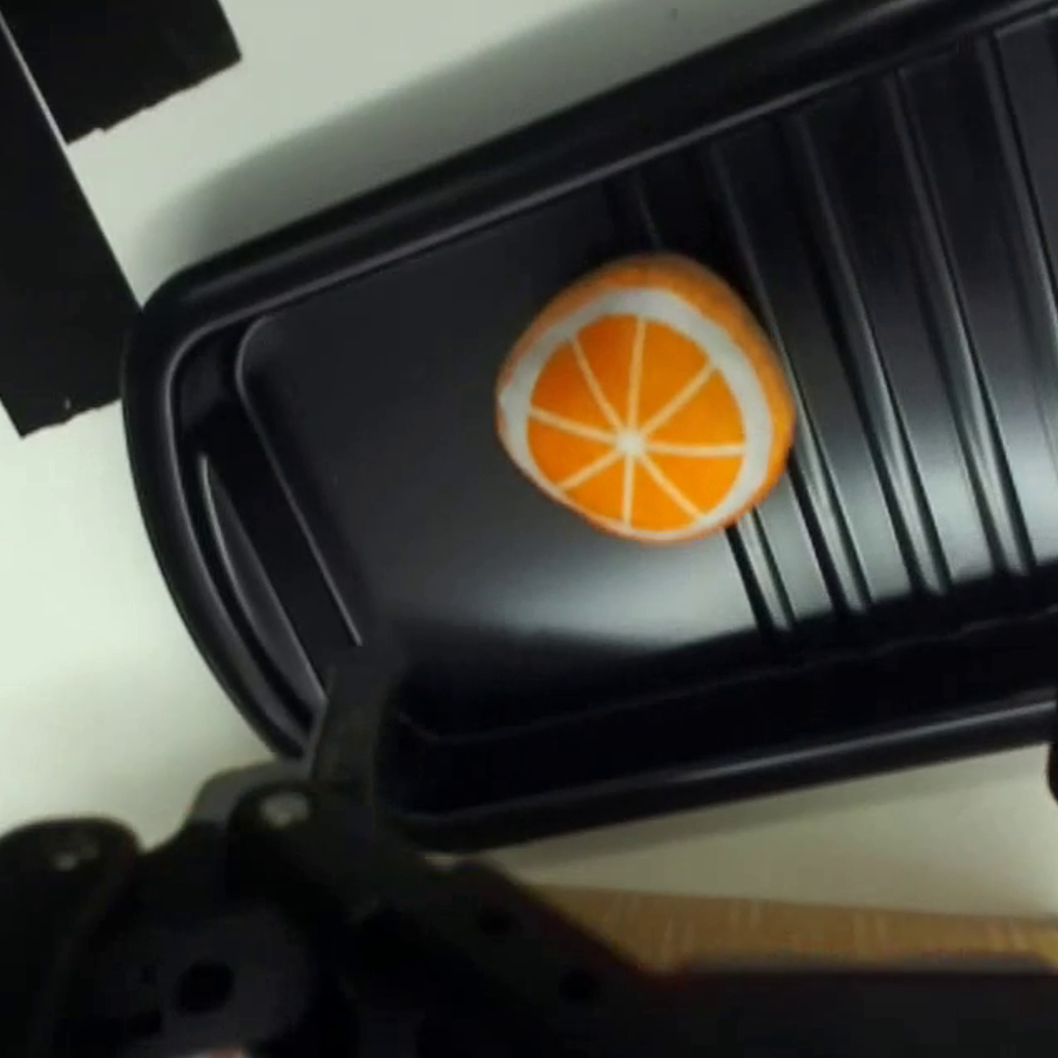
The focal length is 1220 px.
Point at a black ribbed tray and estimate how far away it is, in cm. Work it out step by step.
Location: (1050, 183)
Endpoints: (731, 41), (873, 768)
Size in the image = √((873 − 731)² + (768 − 41)²) = 741 px
Actual size ≈ 15.5 cm
Depth = focal length × actual size / size in the image = 1220 × 15.5 / 741 = 25.5 cm
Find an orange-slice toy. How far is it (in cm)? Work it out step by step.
Location: (645, 387)
Endpoints: (551, 304), (752, 505)
Size in the image = √((752 − 551)² + (505 − 304)²) = 284 px
Actual size ≈ 5.5 cm
Depth = focal length × actual size / size in the image = 1220 × 5.5 / 284 = 23.6 cm
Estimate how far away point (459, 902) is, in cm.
9.4
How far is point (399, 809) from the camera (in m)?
0.305
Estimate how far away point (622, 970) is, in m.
0.088
